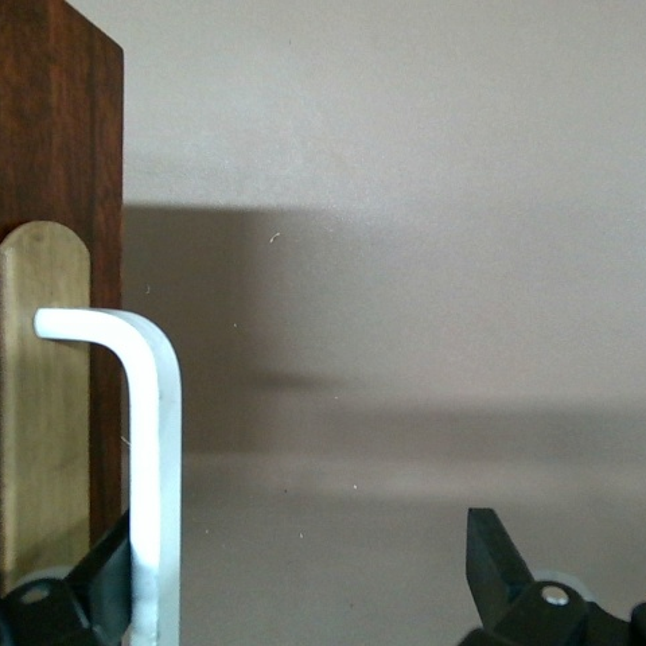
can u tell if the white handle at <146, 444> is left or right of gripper left
